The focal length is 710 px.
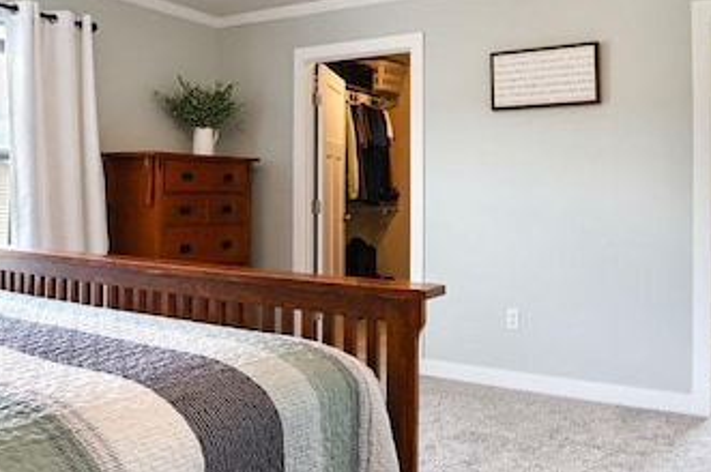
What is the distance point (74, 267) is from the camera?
2238 millimetres

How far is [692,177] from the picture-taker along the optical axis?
144 inches

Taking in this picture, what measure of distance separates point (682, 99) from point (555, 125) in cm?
60

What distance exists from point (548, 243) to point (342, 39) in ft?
5.77

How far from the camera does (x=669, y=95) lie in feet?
12.1

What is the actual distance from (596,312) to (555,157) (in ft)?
2.75

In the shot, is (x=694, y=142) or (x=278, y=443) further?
(x=694, y=142)

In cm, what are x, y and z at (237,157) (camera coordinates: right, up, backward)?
(-78, 51, -458)

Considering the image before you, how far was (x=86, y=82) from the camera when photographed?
12.2ft

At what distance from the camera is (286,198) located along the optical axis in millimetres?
4745

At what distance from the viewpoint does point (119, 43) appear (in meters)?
4.11

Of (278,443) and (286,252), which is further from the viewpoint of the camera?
(286,252)

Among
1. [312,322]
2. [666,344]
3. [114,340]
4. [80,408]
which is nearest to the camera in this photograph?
[80,408]

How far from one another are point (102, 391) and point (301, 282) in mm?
685

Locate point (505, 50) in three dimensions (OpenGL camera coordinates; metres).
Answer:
(0.82, 1.03, -4.04)

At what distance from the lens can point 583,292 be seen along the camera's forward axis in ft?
12.8

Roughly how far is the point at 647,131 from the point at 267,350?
2.90m

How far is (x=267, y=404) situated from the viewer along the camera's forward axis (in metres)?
1.28

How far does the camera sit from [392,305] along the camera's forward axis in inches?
64.4

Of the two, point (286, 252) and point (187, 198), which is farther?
point (286, 252)

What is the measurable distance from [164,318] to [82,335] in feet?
0.96

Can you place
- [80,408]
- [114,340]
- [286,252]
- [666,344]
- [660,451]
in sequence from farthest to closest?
[286,252], [666,344], [660,451], [114,340], [80,408]

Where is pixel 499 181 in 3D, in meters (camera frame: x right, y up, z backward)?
(0.79, 0.31, -4.10)
